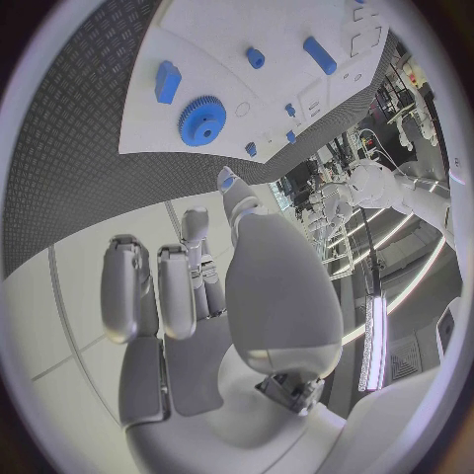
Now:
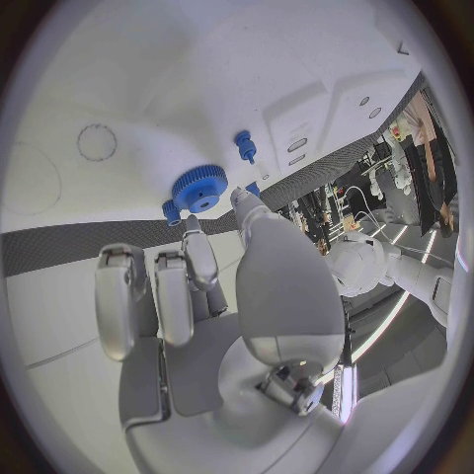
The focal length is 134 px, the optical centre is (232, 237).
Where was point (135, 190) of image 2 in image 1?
[241, 132]
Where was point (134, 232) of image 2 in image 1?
[220, 168]
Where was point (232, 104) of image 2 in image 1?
[286, 94]
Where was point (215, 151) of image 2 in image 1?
[277, 113]
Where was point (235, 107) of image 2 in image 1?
[287, 95]
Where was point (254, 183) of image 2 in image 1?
[291, 131]
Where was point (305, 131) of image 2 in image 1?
[317, 98]
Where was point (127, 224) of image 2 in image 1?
[221, 159]
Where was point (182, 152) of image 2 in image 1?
[265, 114]
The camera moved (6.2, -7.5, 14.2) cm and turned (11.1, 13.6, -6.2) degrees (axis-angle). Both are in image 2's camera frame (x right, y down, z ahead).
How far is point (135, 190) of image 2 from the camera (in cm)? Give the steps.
In image 1: (241, 132)
Lens distortion: too large to triangulate
Estimated depth ≈ 9.8 cm
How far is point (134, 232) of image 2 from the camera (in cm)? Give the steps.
In image 1: (220, 168)
Lens distortion: too large to triangulate
Estimated depth ≈ 18.1 cm
